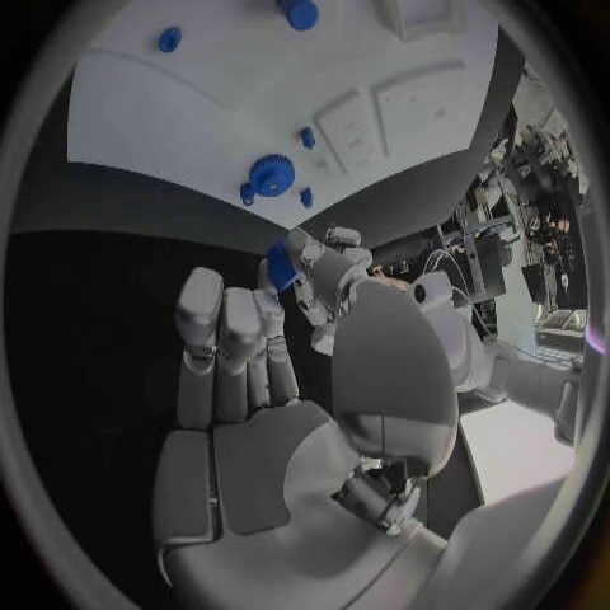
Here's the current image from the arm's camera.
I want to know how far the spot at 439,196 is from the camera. 31.5 cm
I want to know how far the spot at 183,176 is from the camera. 15.7 cm
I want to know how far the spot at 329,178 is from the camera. 24.1 cm
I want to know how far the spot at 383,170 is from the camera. 23.1 cm
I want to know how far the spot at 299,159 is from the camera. 19.4 cm
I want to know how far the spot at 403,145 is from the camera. 17.7 cm
